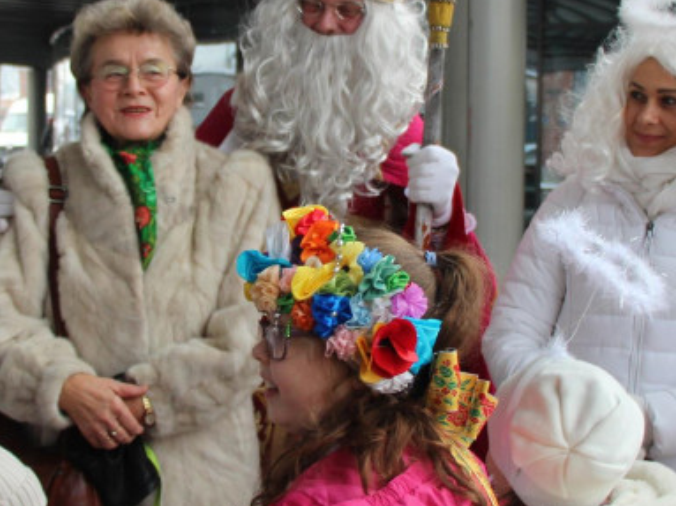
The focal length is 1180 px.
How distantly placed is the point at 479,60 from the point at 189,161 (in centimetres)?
402

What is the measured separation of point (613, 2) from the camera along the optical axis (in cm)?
1109

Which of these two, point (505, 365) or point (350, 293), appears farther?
point (505, 365)

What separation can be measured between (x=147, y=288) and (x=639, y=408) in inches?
40.7

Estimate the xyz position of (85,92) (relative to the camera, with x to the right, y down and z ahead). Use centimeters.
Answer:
(-57, -37, 266)

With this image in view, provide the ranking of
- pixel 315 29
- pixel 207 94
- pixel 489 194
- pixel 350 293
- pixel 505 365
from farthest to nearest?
pixel 207 94
pixel 489 194
pixel 315 29
pixel 505 365
pixel 350 293

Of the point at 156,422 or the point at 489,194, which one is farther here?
the point at 489,194

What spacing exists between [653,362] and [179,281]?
99 cm

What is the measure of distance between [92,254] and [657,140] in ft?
4.01

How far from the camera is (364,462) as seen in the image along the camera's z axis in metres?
1.58

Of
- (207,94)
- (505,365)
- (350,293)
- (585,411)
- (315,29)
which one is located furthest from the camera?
(207,94)

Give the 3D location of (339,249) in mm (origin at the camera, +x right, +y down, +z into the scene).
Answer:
(2, -5, 1625)

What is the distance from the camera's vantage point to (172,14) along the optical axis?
8.55ft

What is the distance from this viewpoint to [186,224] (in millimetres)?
2561

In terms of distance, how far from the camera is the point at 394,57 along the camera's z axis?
2.85 meters

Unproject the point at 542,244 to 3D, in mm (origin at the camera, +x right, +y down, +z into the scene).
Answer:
(430, -20, 2509)

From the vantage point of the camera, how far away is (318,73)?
281 centimetres

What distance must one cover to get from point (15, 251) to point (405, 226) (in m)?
0.88

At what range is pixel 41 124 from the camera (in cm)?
2173

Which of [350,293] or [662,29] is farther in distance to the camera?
[662,29]

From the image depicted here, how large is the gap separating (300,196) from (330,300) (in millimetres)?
1215

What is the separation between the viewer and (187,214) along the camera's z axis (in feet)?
8.43

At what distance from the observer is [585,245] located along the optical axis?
7.83 ft
